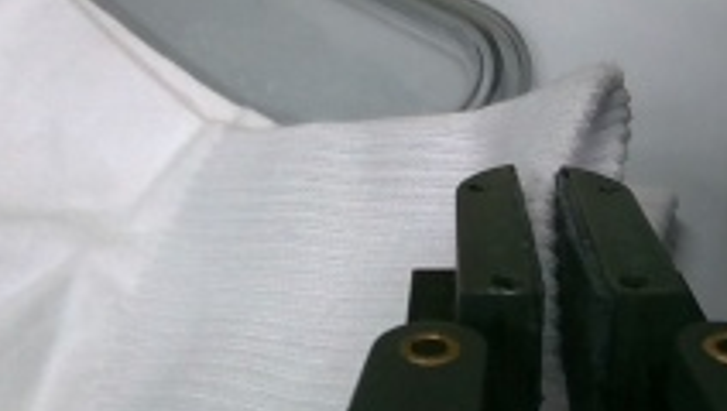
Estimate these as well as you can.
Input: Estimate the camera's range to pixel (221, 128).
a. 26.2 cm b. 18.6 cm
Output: b. 18.6 cm
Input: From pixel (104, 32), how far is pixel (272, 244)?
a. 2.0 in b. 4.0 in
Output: b. 4.0 in
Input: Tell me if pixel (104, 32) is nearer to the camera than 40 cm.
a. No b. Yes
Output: b. Yes
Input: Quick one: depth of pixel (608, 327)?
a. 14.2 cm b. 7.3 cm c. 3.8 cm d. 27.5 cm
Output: b. 7.3 cm
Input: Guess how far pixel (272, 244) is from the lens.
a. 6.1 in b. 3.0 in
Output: a. 6.1 in
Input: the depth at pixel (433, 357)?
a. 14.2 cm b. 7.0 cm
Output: b. 7.0 cm
